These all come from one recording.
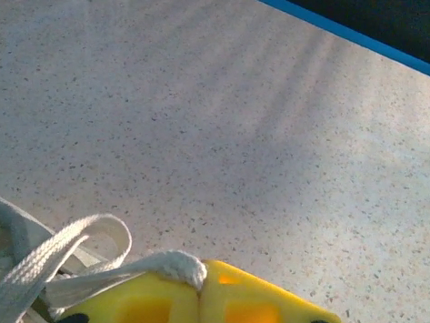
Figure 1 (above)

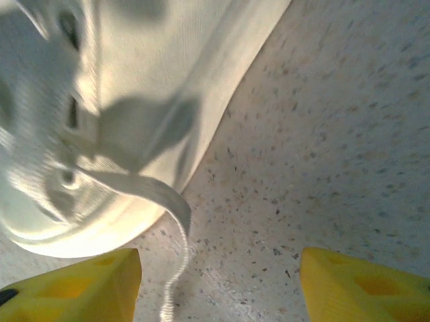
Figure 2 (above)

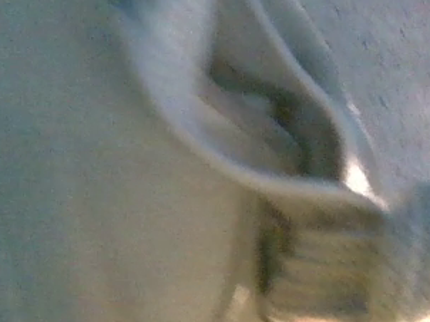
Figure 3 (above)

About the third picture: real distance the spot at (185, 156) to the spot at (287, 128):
0.019 m
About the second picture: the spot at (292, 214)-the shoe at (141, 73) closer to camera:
The shoe at (141, 73)
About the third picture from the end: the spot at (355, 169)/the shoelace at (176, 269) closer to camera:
The shoelace at (176, 269)
